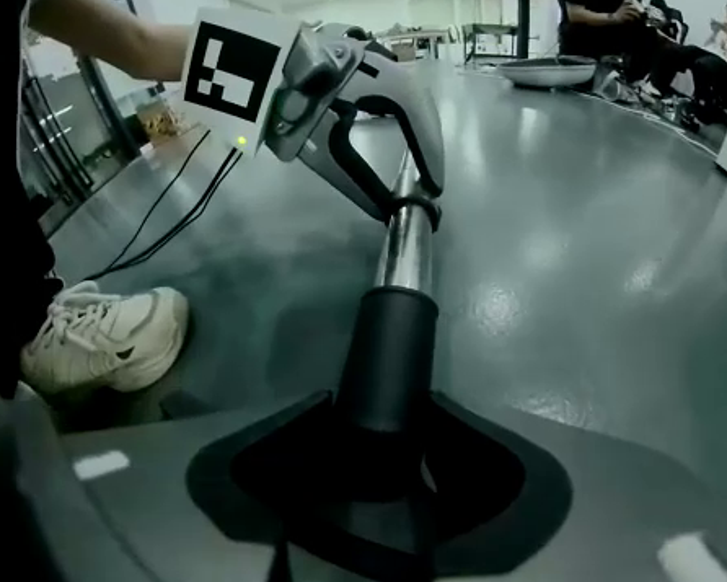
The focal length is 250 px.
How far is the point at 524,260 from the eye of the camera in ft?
0.614

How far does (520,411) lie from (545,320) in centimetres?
6.9

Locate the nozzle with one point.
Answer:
(385, 356)

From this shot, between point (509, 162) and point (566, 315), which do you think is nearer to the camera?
point (566, 315)

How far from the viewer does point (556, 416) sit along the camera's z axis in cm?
11.3

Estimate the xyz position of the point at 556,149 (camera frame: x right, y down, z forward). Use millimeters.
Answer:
(329, -241, 310)

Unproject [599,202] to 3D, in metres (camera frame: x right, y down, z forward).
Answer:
(0.281, -0.102, 0.210)

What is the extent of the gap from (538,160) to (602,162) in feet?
0.415

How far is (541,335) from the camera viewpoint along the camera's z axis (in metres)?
0.145

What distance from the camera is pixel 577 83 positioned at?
0.613 m

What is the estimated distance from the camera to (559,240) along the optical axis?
0.190 m

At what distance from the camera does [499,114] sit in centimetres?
46.4

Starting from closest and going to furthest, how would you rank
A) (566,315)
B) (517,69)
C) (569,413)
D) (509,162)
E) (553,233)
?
(569,413) → (566,315) → (553,233) → (509,162) → (517,69)

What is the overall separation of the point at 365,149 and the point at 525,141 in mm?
312

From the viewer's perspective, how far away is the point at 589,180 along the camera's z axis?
0.241 metres

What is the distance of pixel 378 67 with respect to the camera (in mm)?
152

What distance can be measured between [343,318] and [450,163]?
0.934 ft

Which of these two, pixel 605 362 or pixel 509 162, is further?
pixel 509 162
